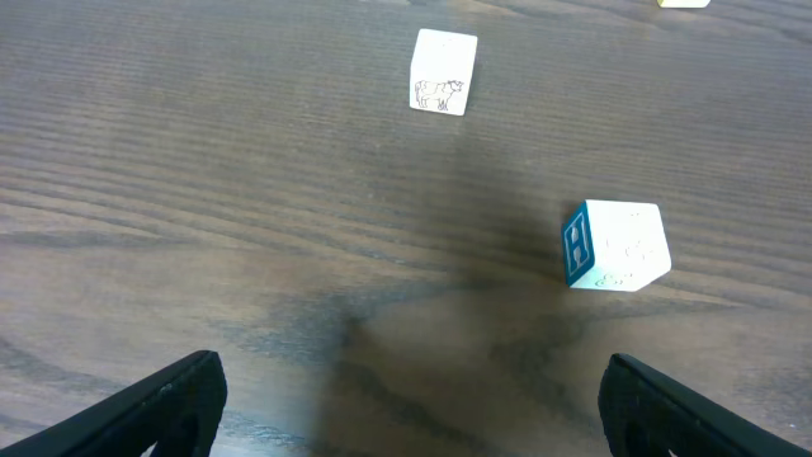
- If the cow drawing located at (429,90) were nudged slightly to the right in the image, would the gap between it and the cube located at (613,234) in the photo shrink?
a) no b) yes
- b
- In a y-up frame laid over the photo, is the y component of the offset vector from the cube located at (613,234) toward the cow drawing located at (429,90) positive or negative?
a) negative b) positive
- b
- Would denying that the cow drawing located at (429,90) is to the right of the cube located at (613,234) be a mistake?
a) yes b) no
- b
